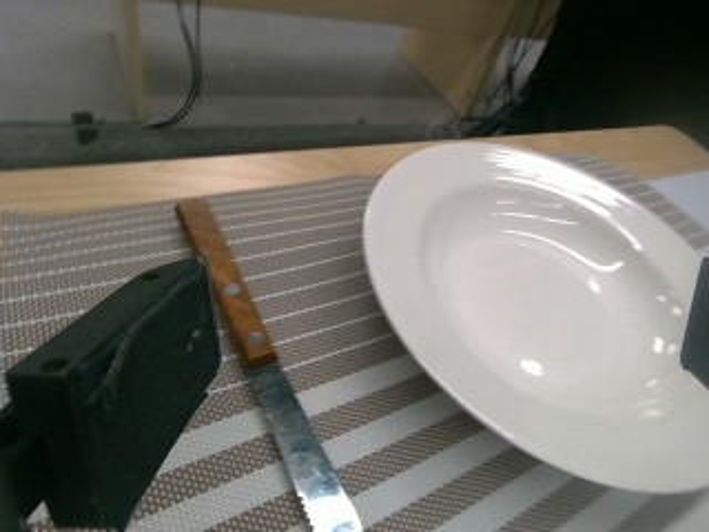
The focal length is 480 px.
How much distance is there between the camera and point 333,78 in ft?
6.264

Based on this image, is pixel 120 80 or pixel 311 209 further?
pixel 120 80

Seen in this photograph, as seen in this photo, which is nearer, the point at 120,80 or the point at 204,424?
the point at 204,424

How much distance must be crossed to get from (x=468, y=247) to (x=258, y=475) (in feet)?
0.529

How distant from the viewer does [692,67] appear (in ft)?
2.783

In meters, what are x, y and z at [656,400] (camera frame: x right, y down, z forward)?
(0.139, 0.062, 0.209)

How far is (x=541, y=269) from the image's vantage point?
27.2cm

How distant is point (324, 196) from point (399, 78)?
75.02 inches

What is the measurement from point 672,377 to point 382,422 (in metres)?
0.145

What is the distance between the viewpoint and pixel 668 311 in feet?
0.815

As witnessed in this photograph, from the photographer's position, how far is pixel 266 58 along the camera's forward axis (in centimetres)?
190.6

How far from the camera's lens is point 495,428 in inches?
6.47

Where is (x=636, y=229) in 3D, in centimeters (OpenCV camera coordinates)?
(17.4, -2.3, 28.0)

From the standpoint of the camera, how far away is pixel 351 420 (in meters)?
0.193

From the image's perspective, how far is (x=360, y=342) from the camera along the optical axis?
0.220m

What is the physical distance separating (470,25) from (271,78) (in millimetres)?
742

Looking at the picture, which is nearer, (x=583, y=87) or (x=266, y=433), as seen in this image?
(x=266, y=433)

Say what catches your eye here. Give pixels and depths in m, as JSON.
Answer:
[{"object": "knife", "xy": [262, 366], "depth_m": 0.196}]
